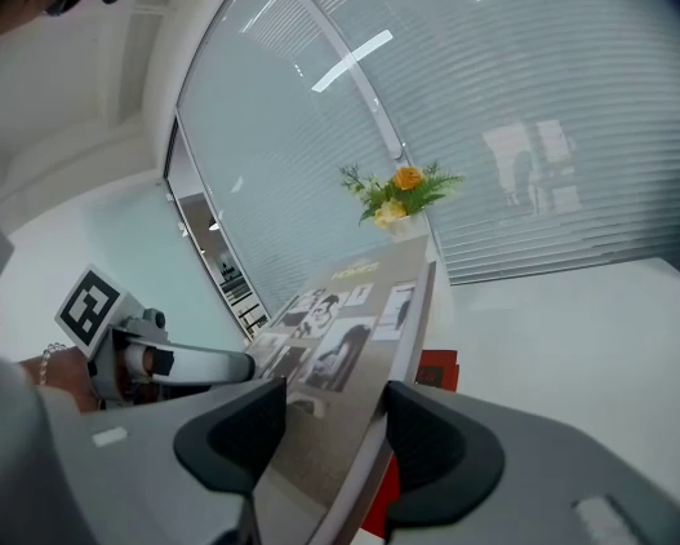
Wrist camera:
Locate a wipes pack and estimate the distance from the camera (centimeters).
I can't tell, because I don't see any wipes pack.
